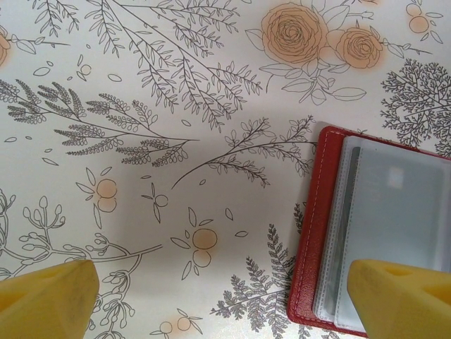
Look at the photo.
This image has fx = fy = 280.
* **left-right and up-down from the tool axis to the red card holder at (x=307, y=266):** Right: 4 centimetres and down: 4 centimetres
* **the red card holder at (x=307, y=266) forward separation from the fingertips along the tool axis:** 4 centimetres
